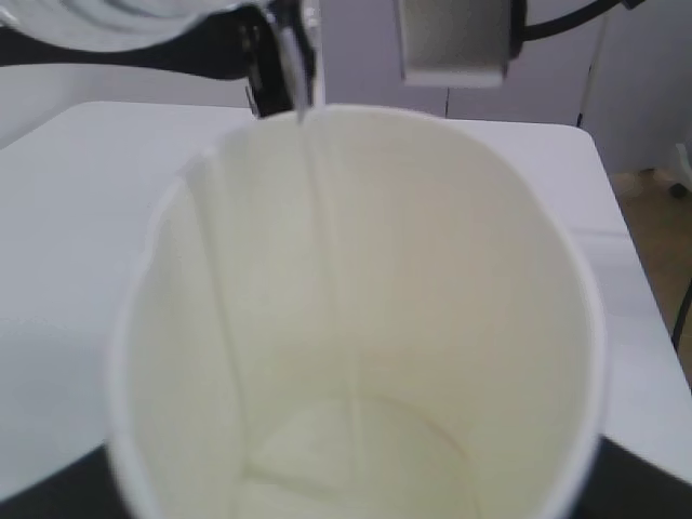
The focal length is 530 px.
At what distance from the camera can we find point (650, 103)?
167.0cm

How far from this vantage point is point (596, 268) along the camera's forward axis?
0.372 meters

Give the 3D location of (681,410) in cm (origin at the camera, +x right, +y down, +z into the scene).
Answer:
(17.3, 8.7, 27.7)

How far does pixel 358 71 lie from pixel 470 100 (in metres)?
0.346

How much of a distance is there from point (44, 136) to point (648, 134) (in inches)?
69.60

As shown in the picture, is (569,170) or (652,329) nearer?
(652,329)

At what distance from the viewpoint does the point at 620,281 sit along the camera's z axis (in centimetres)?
35.9

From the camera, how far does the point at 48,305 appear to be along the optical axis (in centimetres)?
35.1

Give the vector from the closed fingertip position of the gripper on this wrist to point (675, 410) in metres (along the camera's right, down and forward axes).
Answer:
(0.167, 0.051, 0.157)

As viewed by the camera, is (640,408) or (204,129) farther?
(204,129)

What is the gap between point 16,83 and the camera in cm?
56.8

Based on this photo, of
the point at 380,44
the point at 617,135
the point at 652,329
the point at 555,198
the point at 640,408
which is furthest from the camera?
the point at 617,135

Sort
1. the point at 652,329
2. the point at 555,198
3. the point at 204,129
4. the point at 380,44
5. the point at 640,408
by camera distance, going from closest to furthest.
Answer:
the point at 640,408 < the point at 652,329 < the point at 555,198 < the point at 204,129 < the point at 380,44

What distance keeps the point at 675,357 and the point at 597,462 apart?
28.1cm

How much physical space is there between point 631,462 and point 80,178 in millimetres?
517

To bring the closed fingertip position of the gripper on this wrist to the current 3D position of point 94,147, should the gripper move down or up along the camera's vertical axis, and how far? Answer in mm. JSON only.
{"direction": "up", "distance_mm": 132}

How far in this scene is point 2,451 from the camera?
0.263 meters

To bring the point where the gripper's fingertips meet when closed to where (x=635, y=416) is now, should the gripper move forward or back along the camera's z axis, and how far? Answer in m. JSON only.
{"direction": "forward", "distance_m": 0.154}

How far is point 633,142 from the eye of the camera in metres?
1.761

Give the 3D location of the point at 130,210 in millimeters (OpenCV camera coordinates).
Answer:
(-180, -26, 446)

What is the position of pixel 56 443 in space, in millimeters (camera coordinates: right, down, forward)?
(-144, 100, 266)

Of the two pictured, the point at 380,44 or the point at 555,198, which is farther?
the point at 380,44

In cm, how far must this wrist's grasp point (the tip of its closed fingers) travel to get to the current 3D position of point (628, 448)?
20.3

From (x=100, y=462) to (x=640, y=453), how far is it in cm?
26.3

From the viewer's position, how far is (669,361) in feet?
0.992

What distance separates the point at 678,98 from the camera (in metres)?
1.669

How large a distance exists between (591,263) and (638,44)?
145.8 cm
